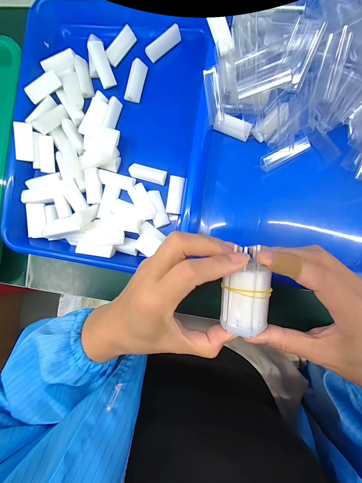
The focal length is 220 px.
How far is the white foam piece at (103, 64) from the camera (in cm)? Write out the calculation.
Endpoints: (92, 40), (109, 88)
Physical span ≈ 6.4 cm
Apparent span = √((109 − 92)² + (88 − 40)²) = 51 px
Depth = focal length × physical span / apparent span = 220 × 6.4 / 51 = 27.6 cm
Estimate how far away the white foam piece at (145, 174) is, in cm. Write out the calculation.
Endpoints: (128, 169), (166, 179)
Physical span ≈ 5.0 cm
Apparent span = √((166 − 128)² + (179 − 169)²) = 39 px
Depth = focal length × physical span / apparent span = 220 × 5.0 / 39 = 28.2 cm
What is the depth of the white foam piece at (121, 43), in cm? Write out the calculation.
Endpoints: (132, 31), (108, 61)
Physical span ≈ 4.9 cm
Apparent span = √((132 − 108)² + (61 − 31)²) = 38 px
Depth = focal length × physical span / apparent span = 220 × 4.9 / 38 = 28.4 cm
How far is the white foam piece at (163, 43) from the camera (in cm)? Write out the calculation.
Endpoints: (147, 57), (179, 30)
Physical span ≈ 5.3 cm
Apparent span = √((179 − 147)² + (57 − 30)²) = 42 px
Depth = focal length × physical span / apparent span = 220 × 5.3 / 42 = 27.8 cm
